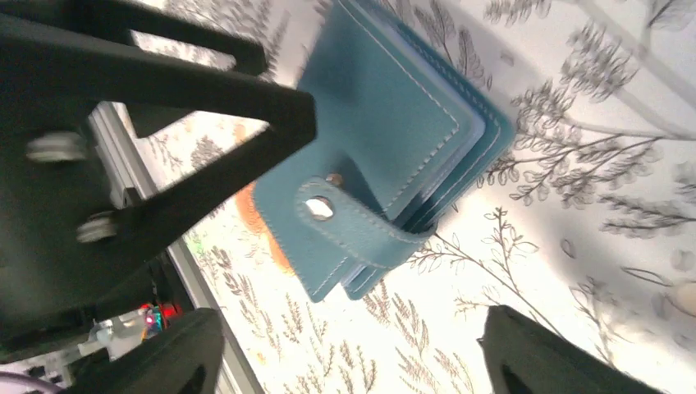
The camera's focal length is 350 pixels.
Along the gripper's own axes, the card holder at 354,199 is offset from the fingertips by 0 cm left, 2 cm up and 4 cm forward.
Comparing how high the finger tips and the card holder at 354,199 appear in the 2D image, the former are lower.
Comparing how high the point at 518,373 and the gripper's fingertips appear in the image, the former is lower.
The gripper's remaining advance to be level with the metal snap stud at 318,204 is 4 cm.
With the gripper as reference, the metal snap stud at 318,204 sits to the left.
